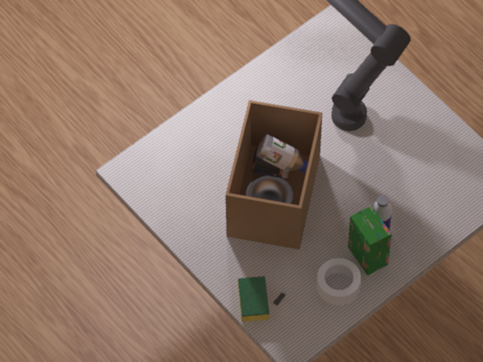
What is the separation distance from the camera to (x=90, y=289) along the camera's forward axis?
6.019m

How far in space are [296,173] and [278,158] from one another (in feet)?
0.584

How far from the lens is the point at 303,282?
17.336 feet

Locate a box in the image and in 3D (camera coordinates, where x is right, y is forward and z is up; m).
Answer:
[369,240], at (0.330, 5.156, -0.153)

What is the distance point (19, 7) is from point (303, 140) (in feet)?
4.971

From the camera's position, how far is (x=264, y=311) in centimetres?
519.9

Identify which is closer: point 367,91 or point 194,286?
point 367,91

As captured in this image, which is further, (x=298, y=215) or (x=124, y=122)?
(x=124, y=122)

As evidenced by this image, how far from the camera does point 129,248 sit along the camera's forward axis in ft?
19.984

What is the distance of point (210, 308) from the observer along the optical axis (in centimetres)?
598.4

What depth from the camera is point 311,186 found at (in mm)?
5354

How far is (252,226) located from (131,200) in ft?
1.181

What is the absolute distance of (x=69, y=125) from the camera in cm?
631.9

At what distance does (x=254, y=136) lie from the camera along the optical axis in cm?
545.6

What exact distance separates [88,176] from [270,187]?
3.196 feet

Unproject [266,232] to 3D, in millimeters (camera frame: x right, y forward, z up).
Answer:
(67, 5292, -137)

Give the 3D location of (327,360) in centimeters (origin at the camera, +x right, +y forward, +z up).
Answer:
(25.2, 589.4, -53.0)

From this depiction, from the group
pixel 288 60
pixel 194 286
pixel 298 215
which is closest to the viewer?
pixel 298 215
